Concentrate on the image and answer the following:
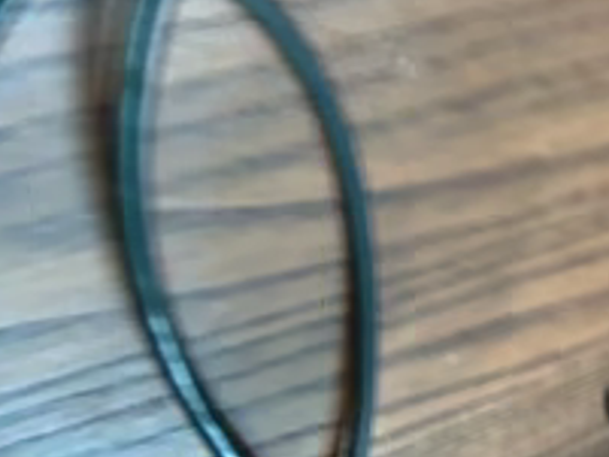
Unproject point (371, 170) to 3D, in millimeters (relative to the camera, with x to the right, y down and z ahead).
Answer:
(11, -10, 163)

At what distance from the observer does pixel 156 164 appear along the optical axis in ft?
0.487

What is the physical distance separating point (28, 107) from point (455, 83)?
0.218 feet

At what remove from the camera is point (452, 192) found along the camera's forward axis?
0.171 meters

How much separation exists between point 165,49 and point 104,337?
43 mm

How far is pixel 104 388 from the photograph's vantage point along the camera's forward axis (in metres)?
0.156

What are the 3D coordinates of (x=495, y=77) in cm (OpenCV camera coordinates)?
(3.3, -2.6, 16.7)

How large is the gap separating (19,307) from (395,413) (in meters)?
0.069

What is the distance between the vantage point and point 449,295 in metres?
0.178

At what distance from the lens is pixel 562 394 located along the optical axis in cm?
19.8

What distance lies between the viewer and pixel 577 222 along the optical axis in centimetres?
18.5

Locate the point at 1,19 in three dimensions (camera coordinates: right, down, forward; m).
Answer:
(-0.037, -0.027, 0.134)

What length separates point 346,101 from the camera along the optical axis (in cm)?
15.7

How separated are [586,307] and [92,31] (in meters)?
0.109

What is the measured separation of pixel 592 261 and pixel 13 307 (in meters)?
0.105

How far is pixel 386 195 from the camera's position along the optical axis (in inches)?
6.53

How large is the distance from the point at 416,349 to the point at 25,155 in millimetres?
75

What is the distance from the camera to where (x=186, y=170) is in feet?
0.495
